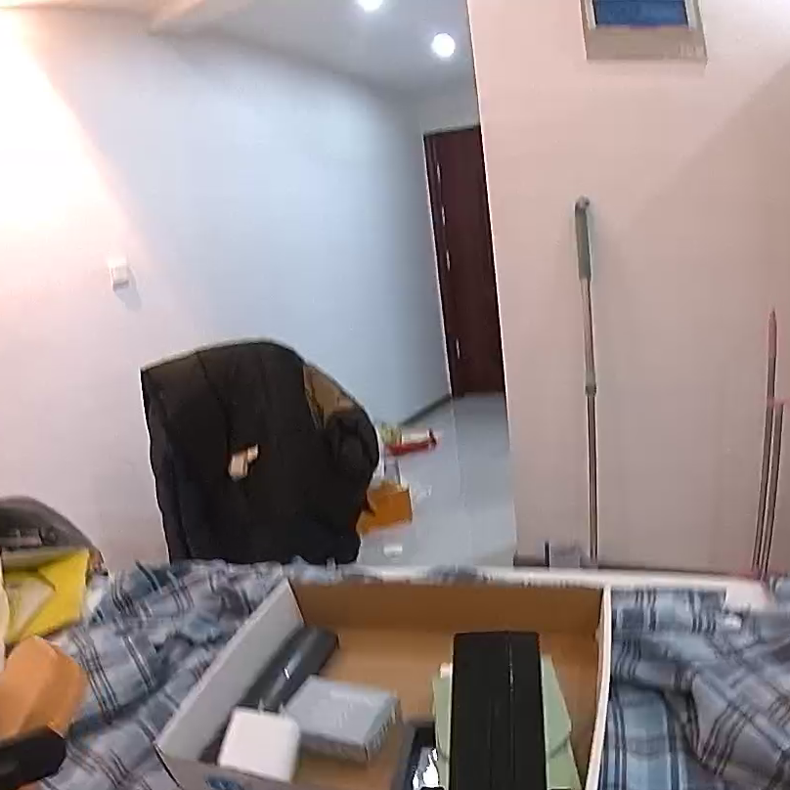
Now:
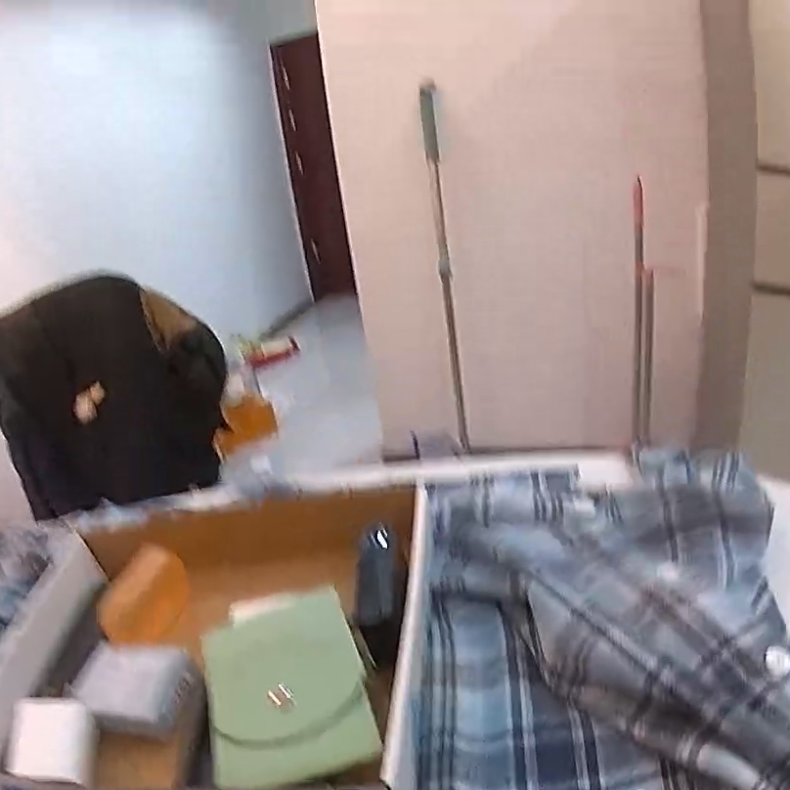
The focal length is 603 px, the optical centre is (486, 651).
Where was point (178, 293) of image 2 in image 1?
[335, 372]
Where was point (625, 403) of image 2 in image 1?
[749, 532]
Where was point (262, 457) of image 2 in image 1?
[395, 543]
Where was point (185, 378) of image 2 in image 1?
[338, 455]
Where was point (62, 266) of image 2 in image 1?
[225, 326]
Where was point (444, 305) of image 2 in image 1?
[587, 420]
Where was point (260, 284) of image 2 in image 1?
[404, 373]
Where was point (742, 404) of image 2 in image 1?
out of view
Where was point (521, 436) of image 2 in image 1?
[649, 556]
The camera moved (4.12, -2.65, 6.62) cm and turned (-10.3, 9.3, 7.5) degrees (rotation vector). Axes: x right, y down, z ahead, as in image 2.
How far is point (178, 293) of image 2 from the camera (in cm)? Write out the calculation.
Same point in image 1: (335, 372)
Lens distortion: too large to triangulate
Estimated depth ~ 229.6 cm
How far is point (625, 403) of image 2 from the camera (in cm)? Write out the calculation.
Same point in image 1: (749, 532)
Lens distortion: too large to triangulate
Estimated depth ~ 159.1 cm
